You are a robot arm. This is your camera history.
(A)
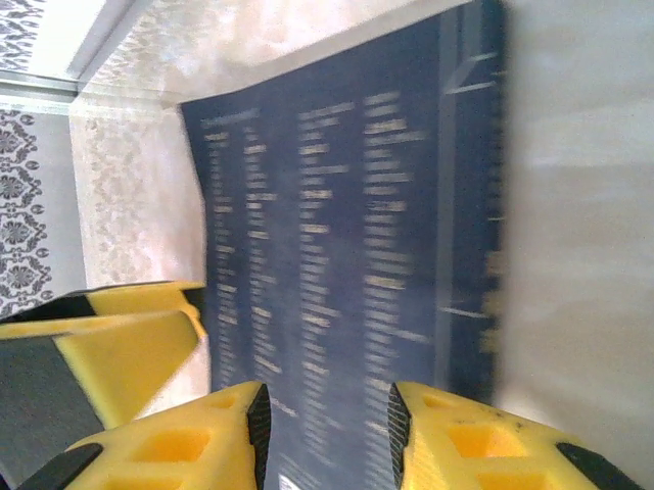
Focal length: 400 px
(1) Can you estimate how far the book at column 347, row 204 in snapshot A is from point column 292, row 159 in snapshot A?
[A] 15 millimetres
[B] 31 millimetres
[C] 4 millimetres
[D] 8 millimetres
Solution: B
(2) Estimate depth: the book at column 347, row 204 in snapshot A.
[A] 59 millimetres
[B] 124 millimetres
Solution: B
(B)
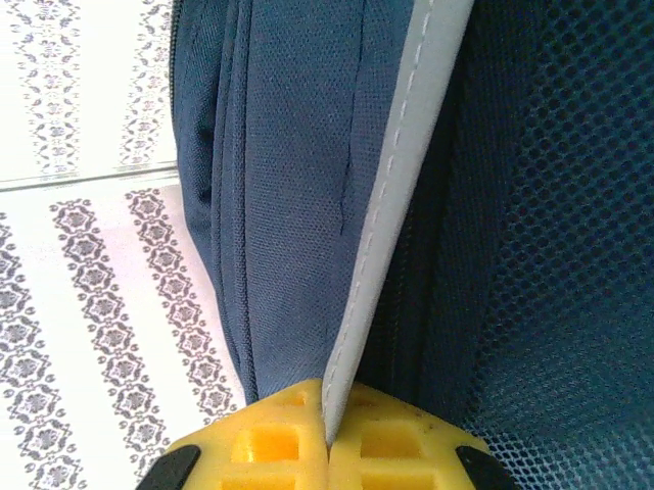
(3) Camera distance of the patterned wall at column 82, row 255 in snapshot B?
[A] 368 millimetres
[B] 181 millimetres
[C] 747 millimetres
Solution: C
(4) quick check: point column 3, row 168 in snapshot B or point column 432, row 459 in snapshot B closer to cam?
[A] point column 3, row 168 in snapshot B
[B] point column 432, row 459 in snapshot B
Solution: B
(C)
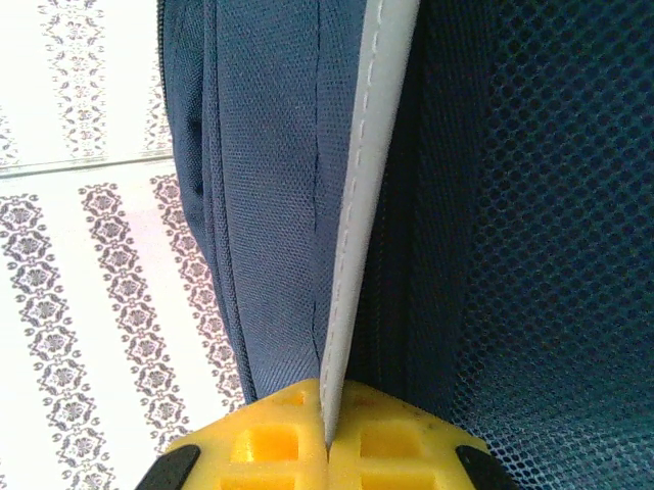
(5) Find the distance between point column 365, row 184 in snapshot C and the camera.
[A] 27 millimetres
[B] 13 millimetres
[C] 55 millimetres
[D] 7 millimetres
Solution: C
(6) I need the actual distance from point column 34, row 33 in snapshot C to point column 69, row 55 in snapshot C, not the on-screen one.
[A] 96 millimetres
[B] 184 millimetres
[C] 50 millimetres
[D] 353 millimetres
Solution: C
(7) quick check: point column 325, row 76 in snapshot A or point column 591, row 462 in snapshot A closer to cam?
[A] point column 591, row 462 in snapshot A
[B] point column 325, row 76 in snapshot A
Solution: A
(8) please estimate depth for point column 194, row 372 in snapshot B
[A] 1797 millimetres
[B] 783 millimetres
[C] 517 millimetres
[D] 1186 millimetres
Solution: B
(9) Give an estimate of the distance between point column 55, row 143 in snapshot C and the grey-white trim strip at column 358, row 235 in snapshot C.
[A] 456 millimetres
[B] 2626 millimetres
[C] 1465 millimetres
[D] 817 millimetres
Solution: D
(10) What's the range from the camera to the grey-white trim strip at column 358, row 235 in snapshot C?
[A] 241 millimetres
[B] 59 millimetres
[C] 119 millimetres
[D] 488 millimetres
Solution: B
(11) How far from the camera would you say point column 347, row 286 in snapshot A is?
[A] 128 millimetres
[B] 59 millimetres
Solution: A
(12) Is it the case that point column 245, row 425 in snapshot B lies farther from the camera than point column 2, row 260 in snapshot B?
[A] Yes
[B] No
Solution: B
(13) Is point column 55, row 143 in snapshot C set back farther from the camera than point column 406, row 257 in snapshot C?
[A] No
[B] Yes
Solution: B
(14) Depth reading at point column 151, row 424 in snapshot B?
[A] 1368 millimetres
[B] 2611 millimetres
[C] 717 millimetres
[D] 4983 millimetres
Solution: C
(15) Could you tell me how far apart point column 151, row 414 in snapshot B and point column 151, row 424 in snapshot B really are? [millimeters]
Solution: 16 millimetres
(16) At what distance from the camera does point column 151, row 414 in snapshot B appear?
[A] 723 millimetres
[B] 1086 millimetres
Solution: A
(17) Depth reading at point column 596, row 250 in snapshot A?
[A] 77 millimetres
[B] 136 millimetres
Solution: A
